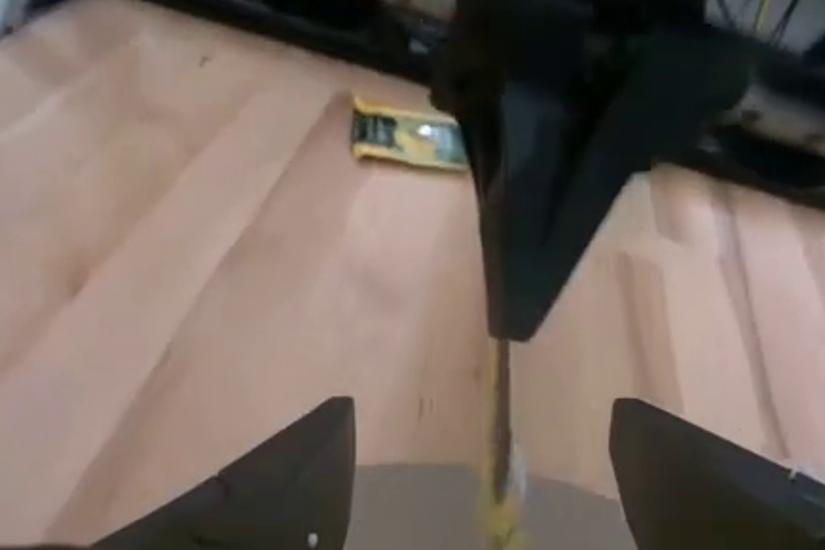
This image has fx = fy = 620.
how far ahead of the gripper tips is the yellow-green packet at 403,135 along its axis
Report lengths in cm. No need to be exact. 32 cm
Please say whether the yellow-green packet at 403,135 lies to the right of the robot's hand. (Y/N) N
